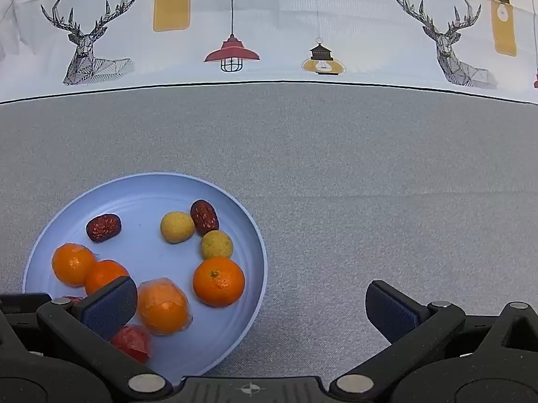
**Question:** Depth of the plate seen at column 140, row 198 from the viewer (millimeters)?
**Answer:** 322

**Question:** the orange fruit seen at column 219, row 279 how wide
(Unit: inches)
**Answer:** 1.4

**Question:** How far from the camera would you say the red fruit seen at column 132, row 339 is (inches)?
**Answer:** 8.8

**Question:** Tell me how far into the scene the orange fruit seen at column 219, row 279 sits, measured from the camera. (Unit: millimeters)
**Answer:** 244

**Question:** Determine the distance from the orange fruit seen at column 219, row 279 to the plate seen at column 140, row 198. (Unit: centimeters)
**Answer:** 12.7

